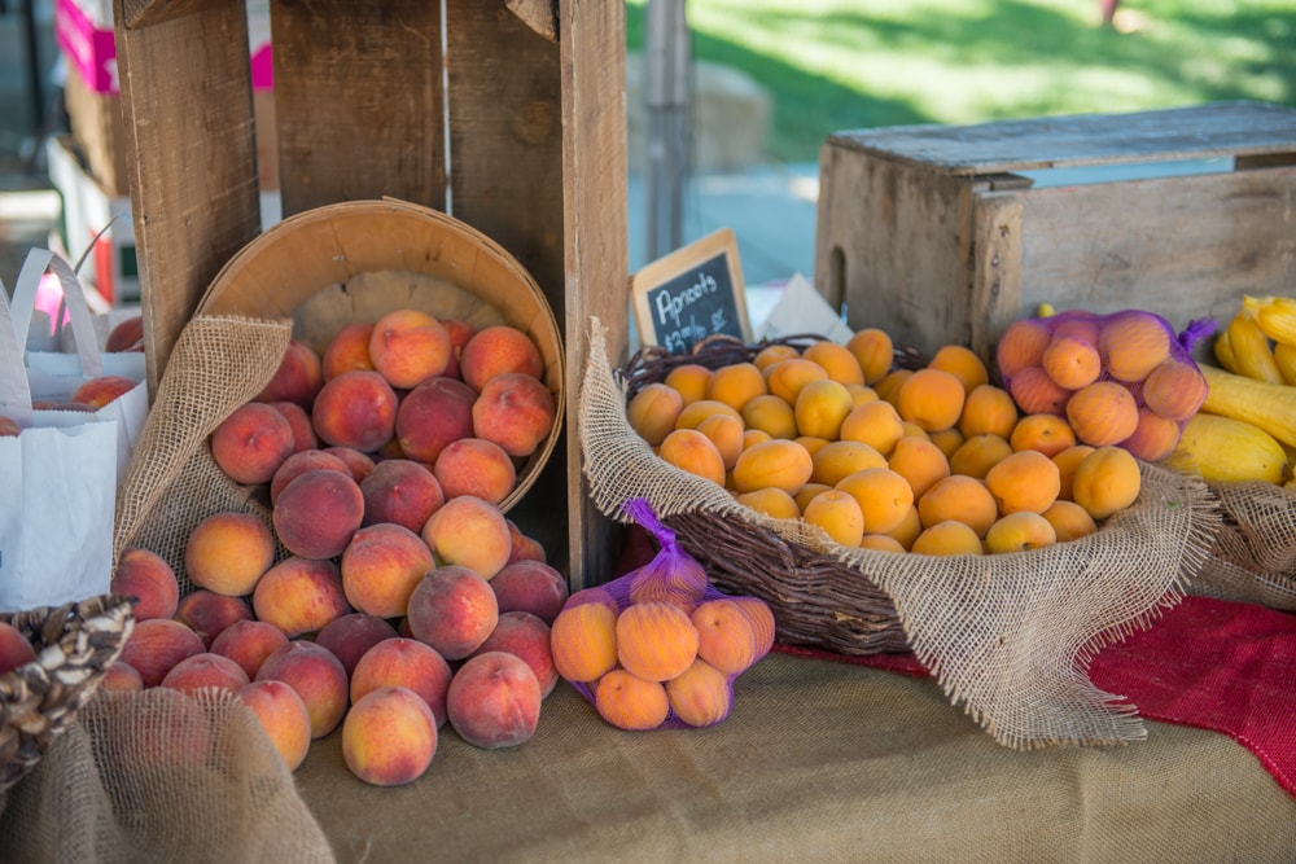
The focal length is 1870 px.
- the chalkboard sign at pixel x=691, y=294 - width: 0.10 m
- distance from the chalkboard sign at pixel x=691, y=294 to the wicker basket at pixel x=767, y=555: 0.44 m
- the wicker basket at pixel x=767, y=555 vs the chalkboard sign at pixel x=691, y=294 farther: the chalkboard sign
